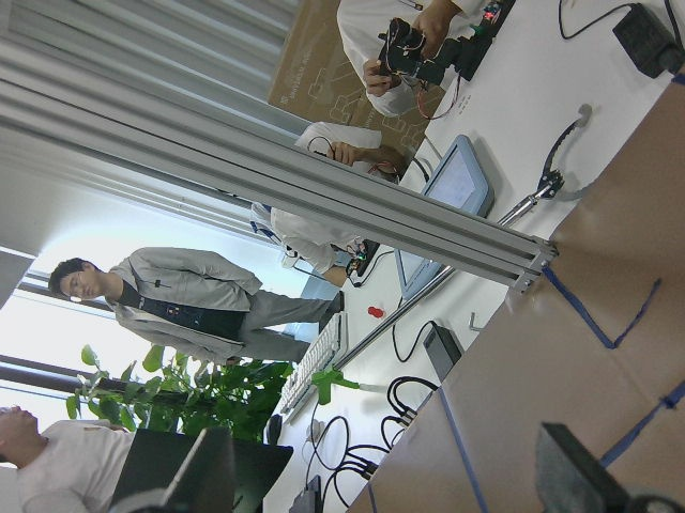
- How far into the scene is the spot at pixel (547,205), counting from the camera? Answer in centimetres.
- 73.3 cm.
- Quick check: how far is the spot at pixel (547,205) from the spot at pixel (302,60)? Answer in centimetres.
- 233.0 cm.
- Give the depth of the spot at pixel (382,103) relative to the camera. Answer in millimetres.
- 1523 mm.
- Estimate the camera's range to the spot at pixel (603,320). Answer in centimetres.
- 49.8 cm.
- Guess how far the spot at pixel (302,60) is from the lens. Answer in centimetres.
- 276.2 cm.
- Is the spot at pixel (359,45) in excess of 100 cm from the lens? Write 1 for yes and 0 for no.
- 1
